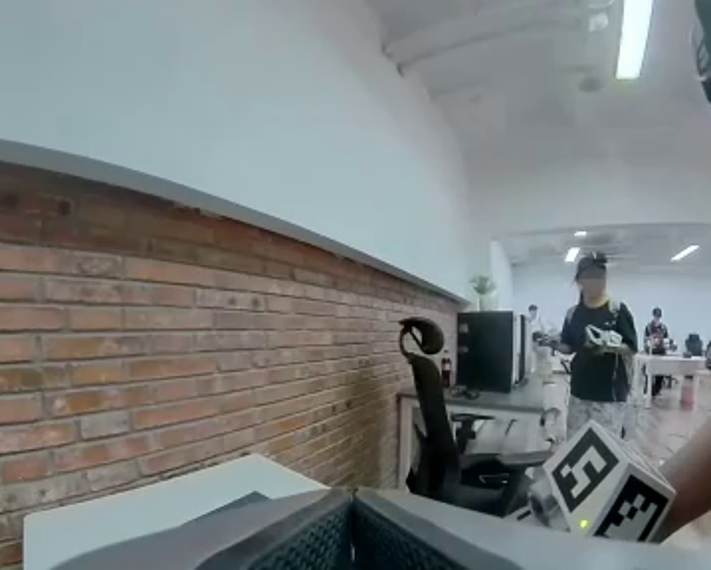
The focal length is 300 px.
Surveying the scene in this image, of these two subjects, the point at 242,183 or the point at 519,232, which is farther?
the point at 519,232

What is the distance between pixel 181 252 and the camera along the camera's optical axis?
2.399 ft

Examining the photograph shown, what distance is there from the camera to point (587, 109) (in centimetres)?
250.0

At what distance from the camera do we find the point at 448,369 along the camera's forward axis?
6.104ft

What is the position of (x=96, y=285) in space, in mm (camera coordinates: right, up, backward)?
(-574, 19, -542)

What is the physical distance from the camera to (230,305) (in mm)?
844

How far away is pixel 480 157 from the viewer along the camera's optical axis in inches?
130.51

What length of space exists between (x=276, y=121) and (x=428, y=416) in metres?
1.197

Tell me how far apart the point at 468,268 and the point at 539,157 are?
1538mm

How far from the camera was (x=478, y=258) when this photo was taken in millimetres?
3125

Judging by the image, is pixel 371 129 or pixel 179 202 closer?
pixel 179 202

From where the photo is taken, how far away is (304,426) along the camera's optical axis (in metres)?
1.024

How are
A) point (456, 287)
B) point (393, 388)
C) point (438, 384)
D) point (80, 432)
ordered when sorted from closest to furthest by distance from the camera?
1. point (80, 432)
2. point (438, 384)
3. point (393, 388)
4. point (456, 287)

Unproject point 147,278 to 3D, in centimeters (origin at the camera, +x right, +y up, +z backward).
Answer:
(-50.7, 3.2, -64.8)

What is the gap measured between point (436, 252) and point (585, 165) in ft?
7.461

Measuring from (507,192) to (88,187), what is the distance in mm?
3526

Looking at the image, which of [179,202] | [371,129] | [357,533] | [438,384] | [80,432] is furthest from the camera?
[371,129]

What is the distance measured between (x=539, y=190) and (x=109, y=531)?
3.882 metres

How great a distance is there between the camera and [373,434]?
1.432 m

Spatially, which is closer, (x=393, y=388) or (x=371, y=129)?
(x=371, y=129)

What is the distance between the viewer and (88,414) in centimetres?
47.3

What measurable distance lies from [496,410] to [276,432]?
1.107 meters

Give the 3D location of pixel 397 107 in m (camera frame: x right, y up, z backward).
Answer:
(0.258, 1.112, -1.779)
